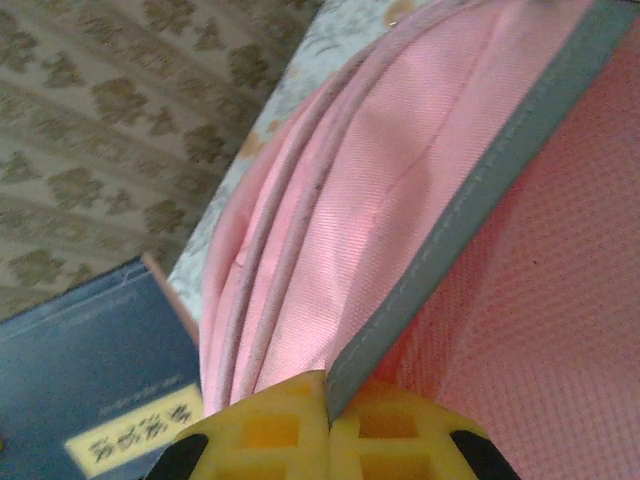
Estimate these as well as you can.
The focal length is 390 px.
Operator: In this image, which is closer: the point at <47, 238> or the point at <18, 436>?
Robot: point at <18, 436>
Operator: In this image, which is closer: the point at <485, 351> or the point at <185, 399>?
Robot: point at <485, 351>
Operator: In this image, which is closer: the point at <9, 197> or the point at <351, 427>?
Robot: point at <351, 427>
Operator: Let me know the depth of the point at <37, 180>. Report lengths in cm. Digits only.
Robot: 52.5
